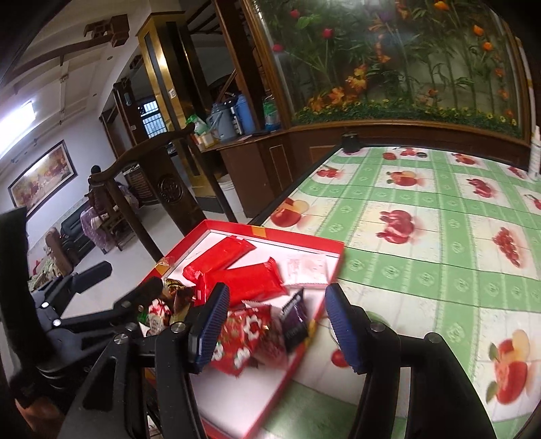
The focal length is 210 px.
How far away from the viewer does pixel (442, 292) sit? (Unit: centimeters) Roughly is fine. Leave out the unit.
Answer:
18
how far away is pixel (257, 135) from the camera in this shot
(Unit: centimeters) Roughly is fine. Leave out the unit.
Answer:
146
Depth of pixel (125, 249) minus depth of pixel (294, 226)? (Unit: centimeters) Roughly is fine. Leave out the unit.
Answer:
197
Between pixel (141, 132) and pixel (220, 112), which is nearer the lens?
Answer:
pixel (220, 112)
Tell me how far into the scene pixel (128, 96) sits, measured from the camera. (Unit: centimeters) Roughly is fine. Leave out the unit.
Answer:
225
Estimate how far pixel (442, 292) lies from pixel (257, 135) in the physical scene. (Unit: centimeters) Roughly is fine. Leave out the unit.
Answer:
155
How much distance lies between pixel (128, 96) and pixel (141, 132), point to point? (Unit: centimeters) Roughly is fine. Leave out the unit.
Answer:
76
